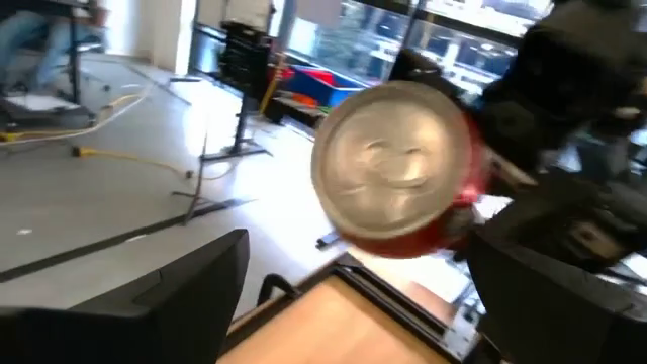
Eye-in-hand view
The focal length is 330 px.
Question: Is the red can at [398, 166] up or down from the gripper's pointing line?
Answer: up

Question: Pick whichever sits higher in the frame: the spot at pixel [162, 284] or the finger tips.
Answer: the finger tips

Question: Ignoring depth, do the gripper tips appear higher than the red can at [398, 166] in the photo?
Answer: no

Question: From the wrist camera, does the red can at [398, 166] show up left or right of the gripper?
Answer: right

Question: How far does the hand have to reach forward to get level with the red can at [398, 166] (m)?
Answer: 0.019 metres

